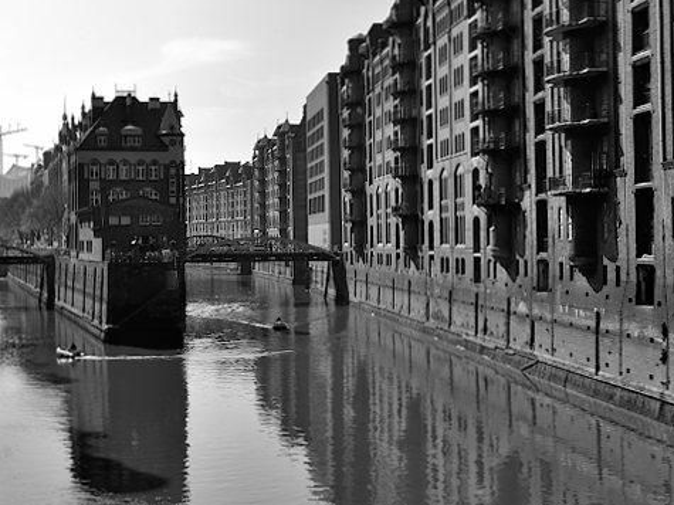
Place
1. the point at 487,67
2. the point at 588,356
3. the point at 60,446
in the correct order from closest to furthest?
the point at 60,446 → the point at 588,356 → the point at 487,67

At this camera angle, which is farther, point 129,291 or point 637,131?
point 129,291

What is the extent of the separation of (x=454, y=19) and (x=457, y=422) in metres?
42.9

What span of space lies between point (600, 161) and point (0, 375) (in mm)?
33355

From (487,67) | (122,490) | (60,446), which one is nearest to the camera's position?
(122,490)

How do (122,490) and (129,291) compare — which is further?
(129,291)

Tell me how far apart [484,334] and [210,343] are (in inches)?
765

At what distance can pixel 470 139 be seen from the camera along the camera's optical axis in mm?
74570

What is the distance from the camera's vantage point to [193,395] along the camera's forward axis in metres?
49.4

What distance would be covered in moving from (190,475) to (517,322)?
28773 millimetres

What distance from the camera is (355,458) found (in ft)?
118

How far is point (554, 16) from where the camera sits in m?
56.3

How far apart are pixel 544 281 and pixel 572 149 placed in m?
10.1

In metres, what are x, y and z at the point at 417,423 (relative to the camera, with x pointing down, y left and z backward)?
(6.80, -3.16, -42.60)

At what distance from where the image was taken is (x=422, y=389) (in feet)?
169

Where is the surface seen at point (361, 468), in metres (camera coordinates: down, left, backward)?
(6.98, -0.74, -34.38)

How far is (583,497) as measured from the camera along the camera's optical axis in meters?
30.7

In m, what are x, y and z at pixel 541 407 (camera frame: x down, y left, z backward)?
(6.41, -8.38, -44.74)

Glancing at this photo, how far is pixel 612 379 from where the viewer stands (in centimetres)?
4237

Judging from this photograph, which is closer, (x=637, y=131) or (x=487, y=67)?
(x=637, y=131)

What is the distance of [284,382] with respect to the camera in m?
53.5

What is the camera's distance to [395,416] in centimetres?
4415

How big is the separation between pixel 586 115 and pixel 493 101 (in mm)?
13685
